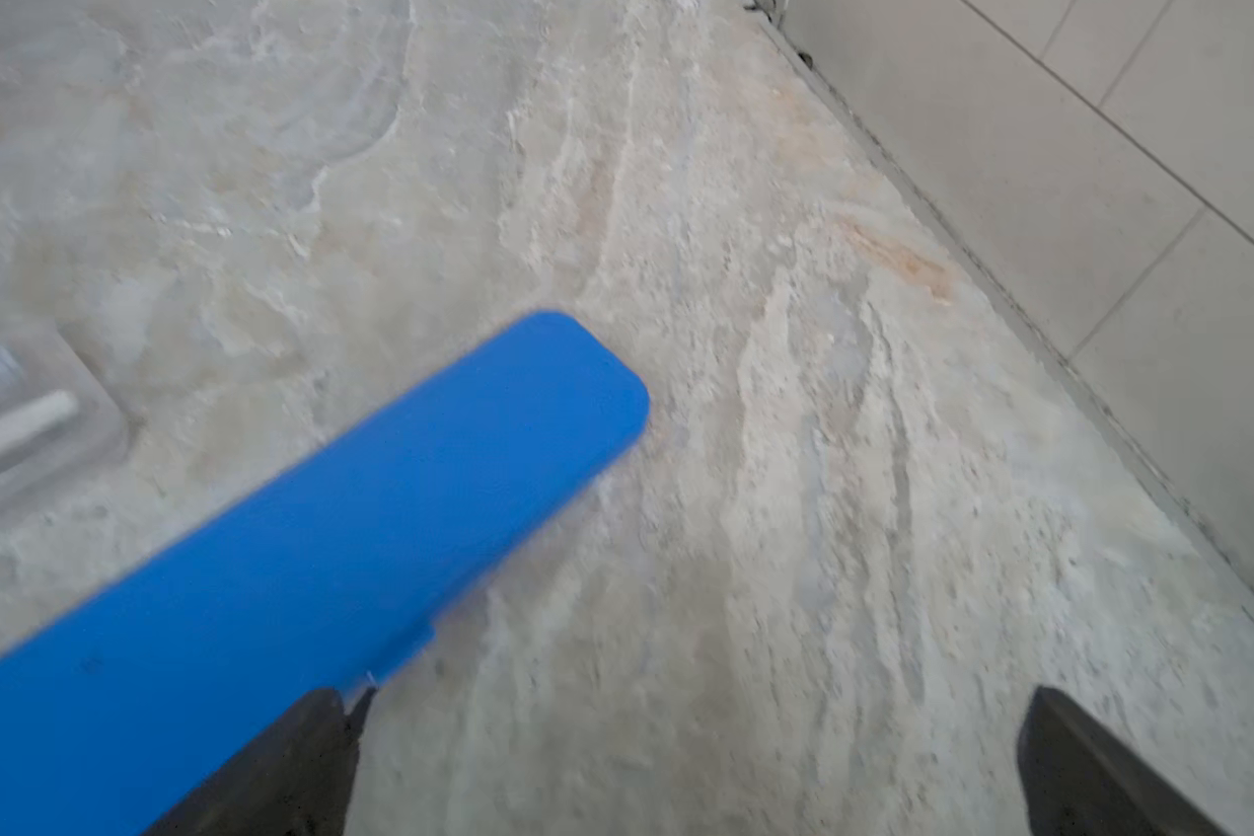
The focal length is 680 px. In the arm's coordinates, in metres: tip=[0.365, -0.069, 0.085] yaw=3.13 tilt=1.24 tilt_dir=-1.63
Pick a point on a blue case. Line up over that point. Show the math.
Blue case: at (294, 599)
Where the gripper would land: (638, 822)
Error right in the picture ≈ -0.079 m
Error up in the picture ≈ 0.032 m
Picture right, in the arm's axes = (cos(yaw), sin(yaw)) = (cos(3.13), sin(3.13)) = (-1.000, 0.012)
Picture up, in the arm's axes = (-sin(yaw), cos(yaw)) = (-0.012, -1.000)
Move = error right · picture right + error up · picture up = -0.079 · (-1.000, 0.012) + 0.032 · (-0.012, -1.000) = (0.079, -0.033) m
New position = tip + move = (0.365, -0.069) + (0.079, -0.033) = (0.444, -0.102) m
Length of the move = √(0.079² + (-0.033)²) = 0.086 m
Lined up already (within 0.02 m)? 0.086 ≥ 0.02, so no
